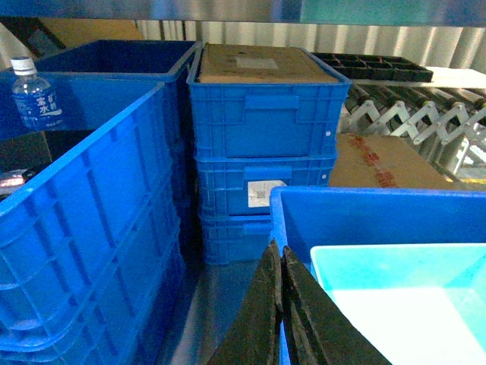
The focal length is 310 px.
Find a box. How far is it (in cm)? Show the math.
Position in the image: (226, 64)
Opposite edges: (201, 63), (316, 63)
Size in the image = 316 - 201 = 115 px
Real size ~ 27.5 cm
Depth = focal length * real size / size in the image = 310 * 27.5 / 115 = 74.1 cm
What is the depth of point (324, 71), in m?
0.690
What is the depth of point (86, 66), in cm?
83.7
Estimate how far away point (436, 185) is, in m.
0.843
